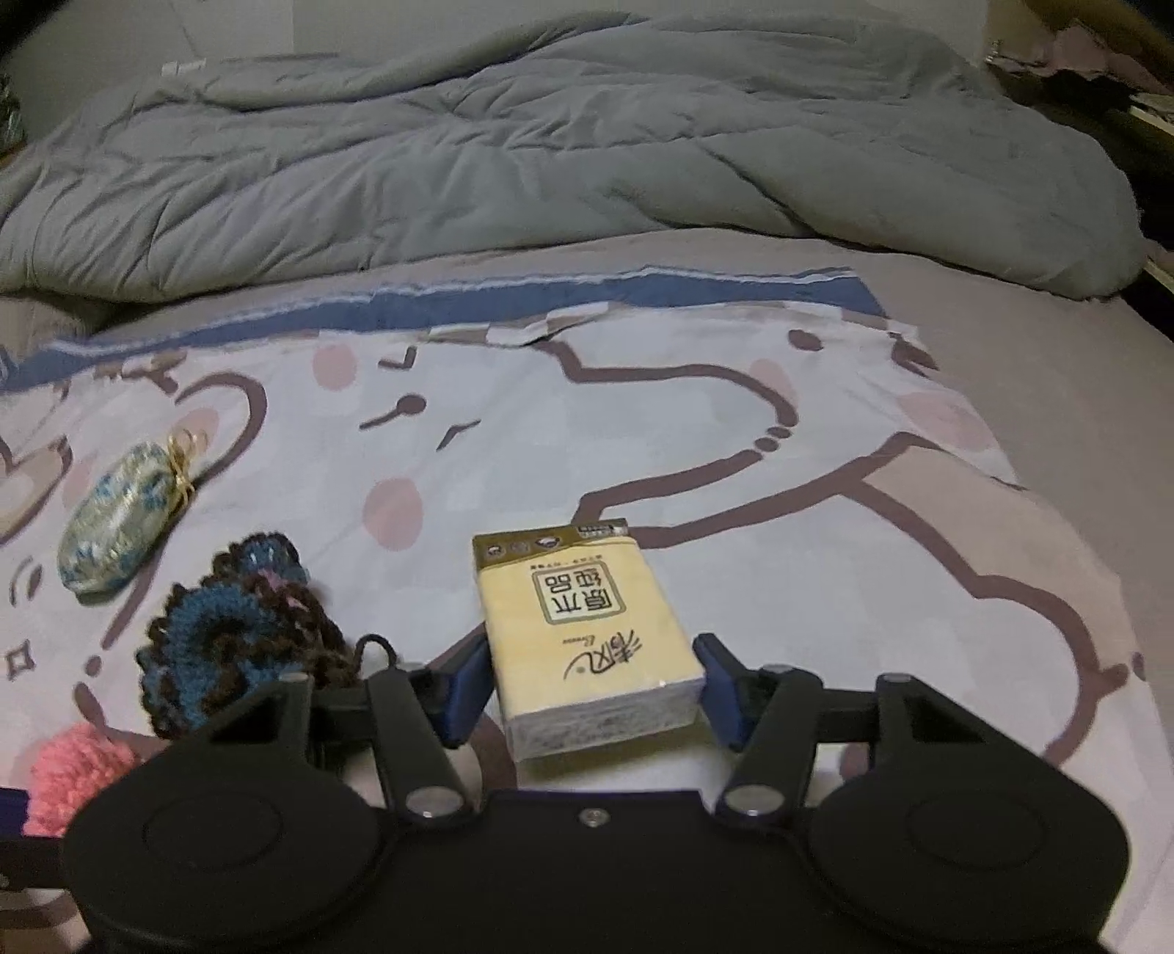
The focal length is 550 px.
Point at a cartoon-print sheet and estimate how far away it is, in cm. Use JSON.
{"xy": [734, 456], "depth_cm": 25.1}
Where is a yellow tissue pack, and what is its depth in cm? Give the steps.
Position in the image: (587, 630)
Edges: (491, 650), (674, 614)
Size in the image = sqrt((674 - 491)^2 + (650 - 614)^2) = 187 px
Actual size: about 4.4 cm
Distance = focal length * actual size / size in the image = 550 * 4.4 / 187 = 12.9 cm
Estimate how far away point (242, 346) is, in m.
0.307
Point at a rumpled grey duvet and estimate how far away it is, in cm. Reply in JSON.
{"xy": [513, 161], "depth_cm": 43.8}
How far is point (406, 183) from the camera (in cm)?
42.8
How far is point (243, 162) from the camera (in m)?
0.410
